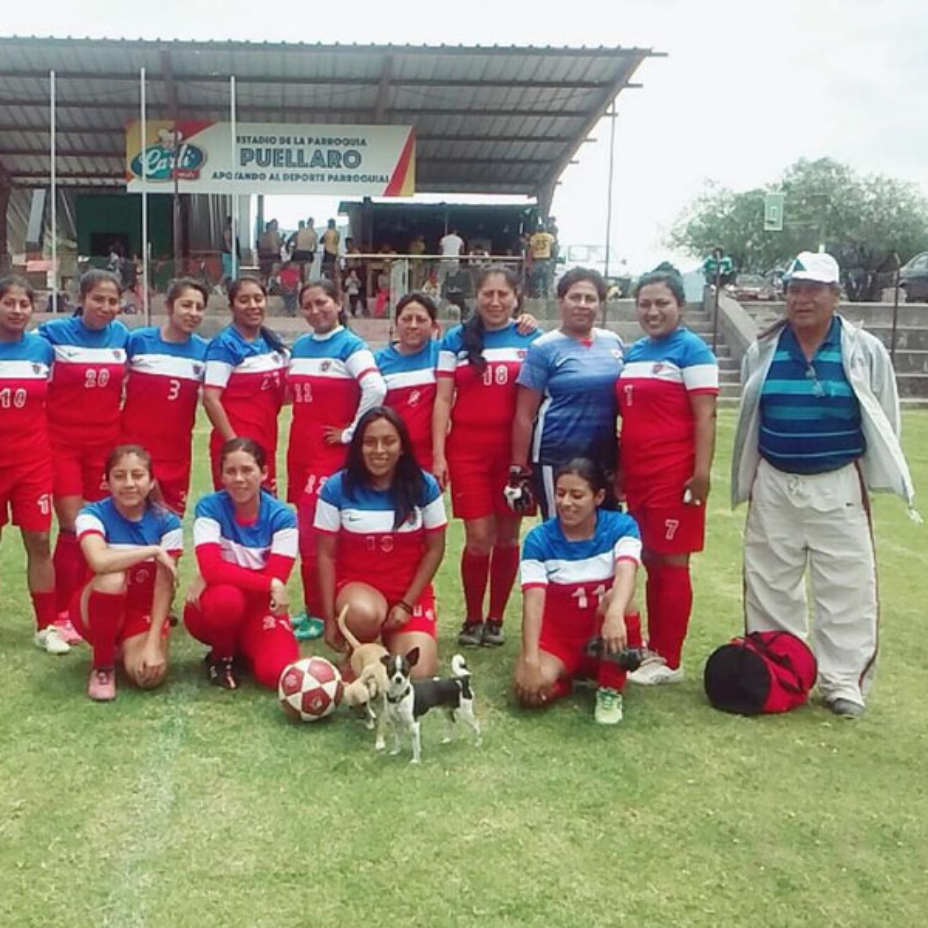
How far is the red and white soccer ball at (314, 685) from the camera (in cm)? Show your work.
Endpoints: (277, 688), (343, 688)
Real size ≈ 24.1 cm
Size in the image = 343 - 277 = 66 px
Focal length ≈ 1070 px
Depth = focal length * real size / size in the image = 1070 * 24.1 / 66 = 390.7 cm
